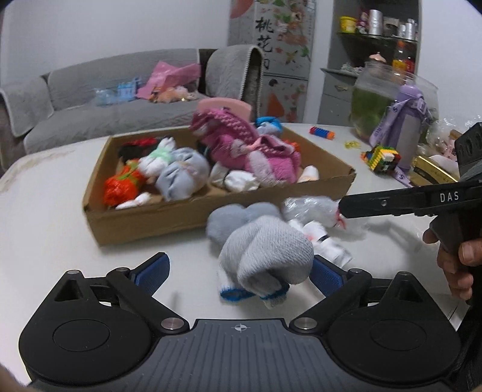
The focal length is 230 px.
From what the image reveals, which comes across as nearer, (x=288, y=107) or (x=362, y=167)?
(x=362, y=167)

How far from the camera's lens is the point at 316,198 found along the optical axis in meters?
0.232

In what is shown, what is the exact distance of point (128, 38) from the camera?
1133 millimetres

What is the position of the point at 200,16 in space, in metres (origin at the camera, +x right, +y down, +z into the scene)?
(-0.299, -1.447, 1.243)

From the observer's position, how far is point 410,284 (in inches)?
2.73

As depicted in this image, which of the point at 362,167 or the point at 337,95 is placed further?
the point at 337,95

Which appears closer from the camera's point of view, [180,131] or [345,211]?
[345,211]

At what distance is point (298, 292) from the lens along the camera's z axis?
180 millimetres

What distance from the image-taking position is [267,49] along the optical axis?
1.171 metres

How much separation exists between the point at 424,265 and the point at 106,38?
193.4 centimetres

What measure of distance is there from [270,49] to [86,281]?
152.8 cm

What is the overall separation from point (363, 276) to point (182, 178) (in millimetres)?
204

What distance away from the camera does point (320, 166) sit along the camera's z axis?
0.330 metres

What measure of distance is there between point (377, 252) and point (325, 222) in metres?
0.076

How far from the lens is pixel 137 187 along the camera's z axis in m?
0.258

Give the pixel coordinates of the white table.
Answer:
[45, 241]

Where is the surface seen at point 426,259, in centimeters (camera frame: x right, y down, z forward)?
(23.9, 6.7, 21.0)

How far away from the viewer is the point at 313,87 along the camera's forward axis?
4.577 feet

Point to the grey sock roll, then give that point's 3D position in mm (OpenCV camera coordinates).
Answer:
[265,253], at (14, 25, 119)
